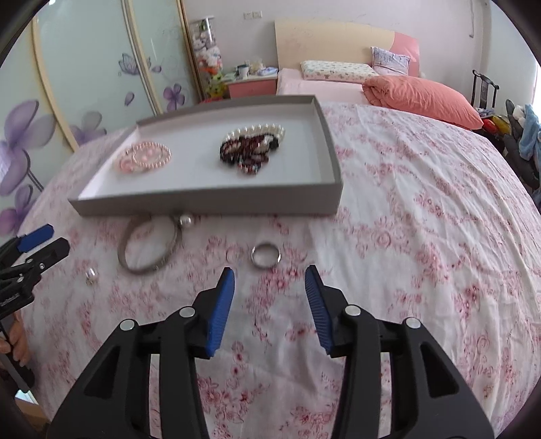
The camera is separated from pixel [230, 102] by 29cm.
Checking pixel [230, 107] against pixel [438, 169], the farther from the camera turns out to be pixel [230, 107].
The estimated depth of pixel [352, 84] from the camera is 127cm.
